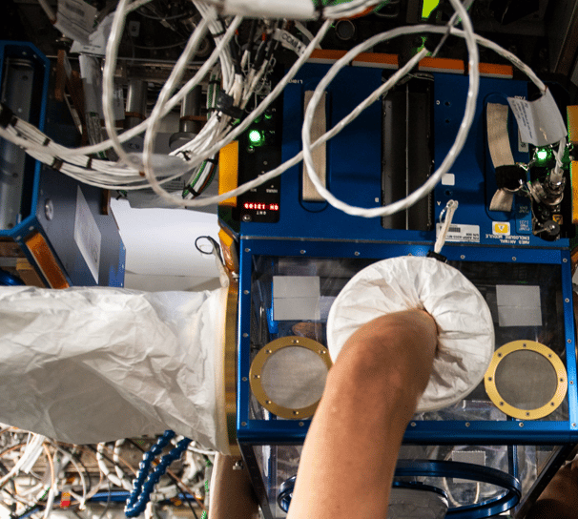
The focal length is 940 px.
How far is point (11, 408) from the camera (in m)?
1.219
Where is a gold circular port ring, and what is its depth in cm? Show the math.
Pixel: (259, 369)
Opposite edges: (271, 411), (297, 337)
Size in pixels = sqrt((297 - 271)**2 + (411 - 337)**2) = 78 px
True size ~ 9.9 cm
Distance = focal length * true size / size in pixels = 940 * 9.9 / 78 = 119.3 cm
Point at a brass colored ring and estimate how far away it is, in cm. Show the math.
Pixel: (517, 410)
Opposite edges: (488, 367), (565, 394)
Size in pixels = sqrt((565 - 488)**2 + (394 - 367)**2) = 82 px
True size ~ 10.3 cm
Distance = focal length * true size / size in pixels = 940 * 10.3 / 82 = 118.1 cm
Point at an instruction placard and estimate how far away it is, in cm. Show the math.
Pixel: (87, 235)
Opposite edges: (78, 187), (96, 281)
Size in pixels = sqrt((96 - 78)**2 + (281 - 187)**2) = 96 px
True size ~ 14.9 cm
Distance = focal length * true size / size in pixels = 940 * 14.9 / 96 = 145.9 cm
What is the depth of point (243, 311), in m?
1.196
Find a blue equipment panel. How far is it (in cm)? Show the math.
Pixel: (366, 164)
Opposite edges: (283, 155), (567, 238)
Size in pixels = sqrt((567 - 283)**2 + (238 - 155)**2) = 296 px
True size ~ 39.5 cm
Distance = focal length * true size / size in pixels = 940 * 39.5 / 296 = 125.4 cm
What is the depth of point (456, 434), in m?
1.161
